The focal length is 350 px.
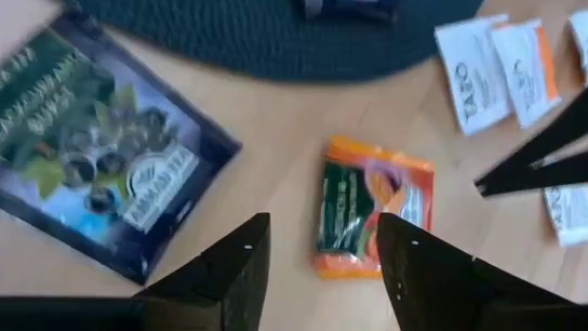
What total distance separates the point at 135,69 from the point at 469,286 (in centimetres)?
12.4

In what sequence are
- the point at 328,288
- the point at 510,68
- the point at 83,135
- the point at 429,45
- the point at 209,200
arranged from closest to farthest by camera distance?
the point at 83,135 → the point at 209,200 → the point at 328,288 → the point at 429,45 → the point at 510,68

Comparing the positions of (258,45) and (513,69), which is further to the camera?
(513,69)

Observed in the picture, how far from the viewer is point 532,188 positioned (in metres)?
0.149

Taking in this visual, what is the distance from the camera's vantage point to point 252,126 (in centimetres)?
15.0

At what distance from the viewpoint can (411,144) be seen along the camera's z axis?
19.7cm

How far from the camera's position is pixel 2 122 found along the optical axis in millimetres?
107

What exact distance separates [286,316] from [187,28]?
12.7cm

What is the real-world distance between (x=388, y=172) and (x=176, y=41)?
0.118 m

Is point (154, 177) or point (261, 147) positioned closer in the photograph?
point (154, 177)

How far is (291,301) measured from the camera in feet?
0.502

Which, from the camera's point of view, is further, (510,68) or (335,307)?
(510,68)

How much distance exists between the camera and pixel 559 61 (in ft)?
0.948

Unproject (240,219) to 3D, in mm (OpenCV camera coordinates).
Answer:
(-22, 22, 145)

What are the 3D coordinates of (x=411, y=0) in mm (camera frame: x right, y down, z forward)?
(68, -95, 203)

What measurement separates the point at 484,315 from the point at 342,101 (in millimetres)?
131

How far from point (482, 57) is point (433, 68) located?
40 millimetres

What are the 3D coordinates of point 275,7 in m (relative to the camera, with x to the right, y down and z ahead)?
(-0.009, -0.072, 0.158)

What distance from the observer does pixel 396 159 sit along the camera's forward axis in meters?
0.188

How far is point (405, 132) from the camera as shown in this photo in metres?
0.195

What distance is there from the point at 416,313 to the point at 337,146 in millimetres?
98

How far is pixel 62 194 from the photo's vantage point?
0.112 m

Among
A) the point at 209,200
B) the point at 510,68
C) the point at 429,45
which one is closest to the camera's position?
the point at 209,200
